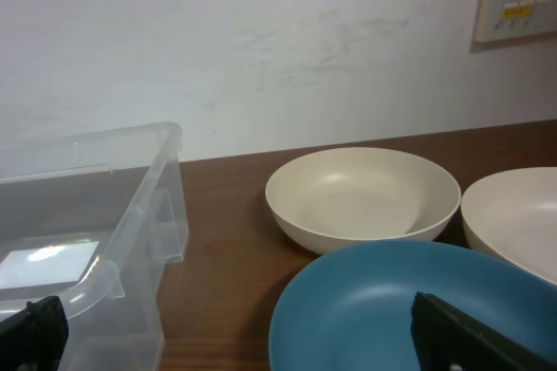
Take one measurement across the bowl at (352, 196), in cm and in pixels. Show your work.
Real size ≈ 19.3 cm
Edges: (272, 209), (458, 184)
Size in pixels = √((458 - 272)² + (209 - 184)²) = 188 px
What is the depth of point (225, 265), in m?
0.37
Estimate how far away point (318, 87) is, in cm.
56.9
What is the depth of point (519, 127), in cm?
56.2
